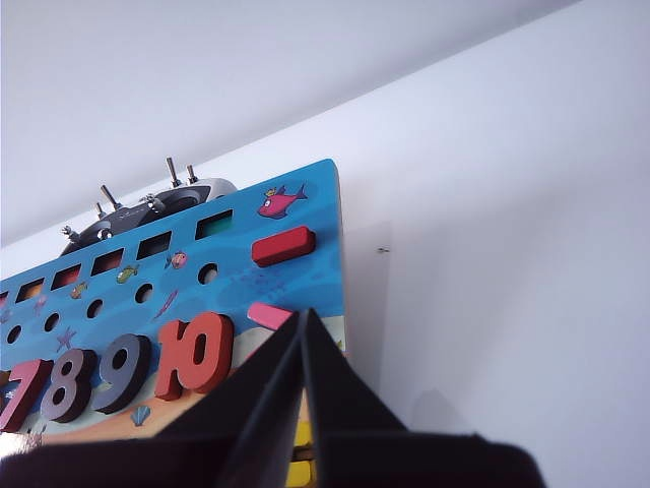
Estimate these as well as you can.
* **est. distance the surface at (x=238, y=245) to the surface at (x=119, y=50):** 15.6 inches
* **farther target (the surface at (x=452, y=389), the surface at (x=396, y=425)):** the surface at (x=452, y=389)
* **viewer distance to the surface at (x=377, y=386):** 8.2 inches
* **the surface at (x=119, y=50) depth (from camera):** 20.6 inches
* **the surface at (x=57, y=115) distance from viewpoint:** 23.1 inches
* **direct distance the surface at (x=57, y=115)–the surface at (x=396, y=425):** 25.5 inches
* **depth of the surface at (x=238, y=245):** 9.8 inches
